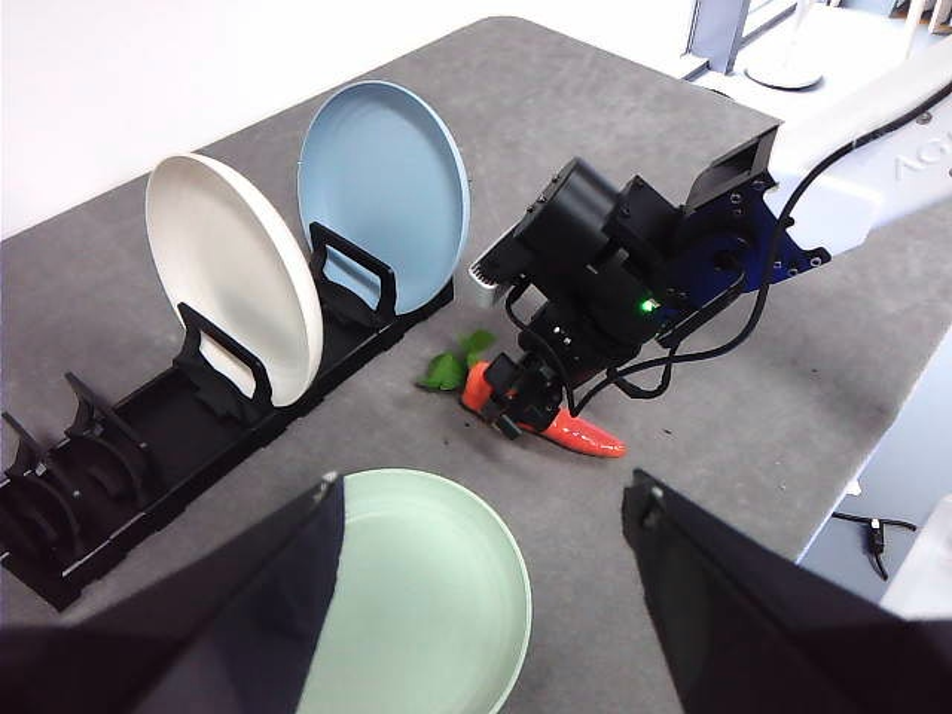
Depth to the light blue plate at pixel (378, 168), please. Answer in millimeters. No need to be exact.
About 612 millimetres
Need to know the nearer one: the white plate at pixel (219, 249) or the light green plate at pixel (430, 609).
The light green plate
